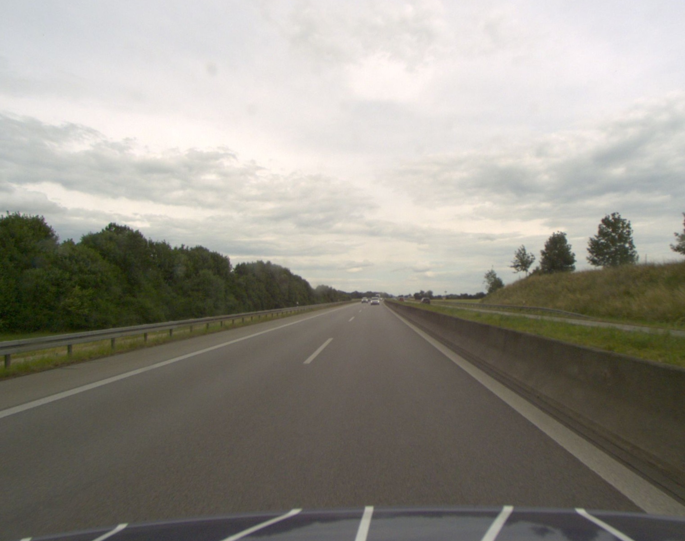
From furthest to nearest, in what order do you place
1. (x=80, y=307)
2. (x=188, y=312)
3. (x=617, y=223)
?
1. (x=188, y=312)
2. (x=80, y=307)
3. (x=617, y=223)

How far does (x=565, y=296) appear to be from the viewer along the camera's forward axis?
4445 centimetres

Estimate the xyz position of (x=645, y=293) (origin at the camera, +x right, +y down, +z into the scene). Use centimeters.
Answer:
(2406, 186, 3089)

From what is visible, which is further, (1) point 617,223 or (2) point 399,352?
(1) point 617,223

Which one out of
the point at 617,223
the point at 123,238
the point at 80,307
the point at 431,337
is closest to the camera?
the point at 431,337

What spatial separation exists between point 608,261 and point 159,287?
7232 centimetres

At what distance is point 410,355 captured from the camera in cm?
1097

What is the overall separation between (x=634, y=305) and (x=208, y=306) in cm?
6406

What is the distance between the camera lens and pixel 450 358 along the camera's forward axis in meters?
10.3

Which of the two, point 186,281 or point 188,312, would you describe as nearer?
point 188,312

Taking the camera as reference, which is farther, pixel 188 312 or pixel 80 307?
pixel 188 312

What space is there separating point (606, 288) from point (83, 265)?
5961cm

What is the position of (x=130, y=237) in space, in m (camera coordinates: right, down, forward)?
(-36.10, -5.34, 74.07)

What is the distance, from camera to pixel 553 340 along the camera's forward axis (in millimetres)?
7160

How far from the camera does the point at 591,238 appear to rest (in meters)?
49.5

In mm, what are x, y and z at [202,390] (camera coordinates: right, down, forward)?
(-2590, 2268, 7785)

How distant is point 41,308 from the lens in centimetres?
5016

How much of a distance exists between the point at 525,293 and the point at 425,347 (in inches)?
1938

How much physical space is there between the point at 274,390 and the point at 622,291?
121ft

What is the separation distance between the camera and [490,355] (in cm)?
838

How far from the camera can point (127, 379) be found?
9.22m

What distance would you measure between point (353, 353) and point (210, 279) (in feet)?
239

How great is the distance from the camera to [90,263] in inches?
2189
